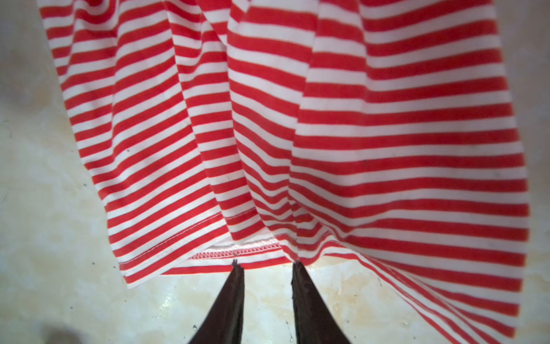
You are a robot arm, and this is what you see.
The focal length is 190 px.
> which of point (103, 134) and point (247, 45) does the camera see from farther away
point (103, 134)
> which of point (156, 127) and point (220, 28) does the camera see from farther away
point (156, 127)
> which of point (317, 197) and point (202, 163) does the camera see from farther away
point (202, 163)
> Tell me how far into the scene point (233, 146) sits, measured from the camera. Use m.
0.123 m
